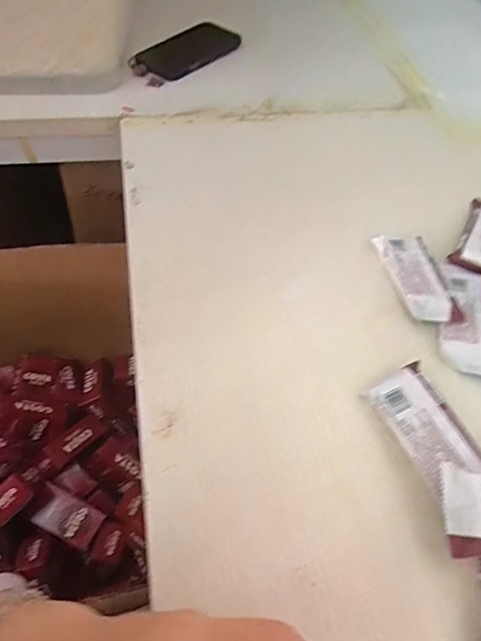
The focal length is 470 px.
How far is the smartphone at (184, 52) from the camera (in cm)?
66.2
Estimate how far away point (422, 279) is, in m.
0.413
